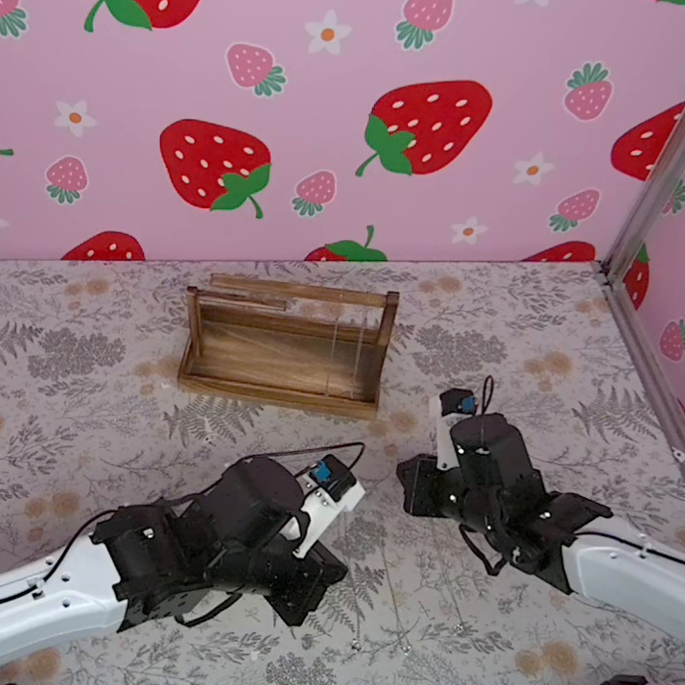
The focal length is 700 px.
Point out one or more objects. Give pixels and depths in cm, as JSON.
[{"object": "wooden jewelry display stand", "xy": [251, 337], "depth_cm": 113.4}]
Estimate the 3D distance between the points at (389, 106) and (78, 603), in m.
0.833
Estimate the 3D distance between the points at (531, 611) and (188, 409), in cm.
53.1
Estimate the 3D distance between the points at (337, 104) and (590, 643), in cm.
79.0
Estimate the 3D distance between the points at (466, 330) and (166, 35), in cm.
65.1
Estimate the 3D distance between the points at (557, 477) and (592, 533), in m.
0.404
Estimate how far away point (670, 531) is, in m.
0.933
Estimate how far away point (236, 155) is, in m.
1.110
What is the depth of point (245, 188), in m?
1.152
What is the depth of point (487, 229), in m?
1.234
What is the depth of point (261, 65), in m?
0.994
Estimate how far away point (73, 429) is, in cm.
103.0
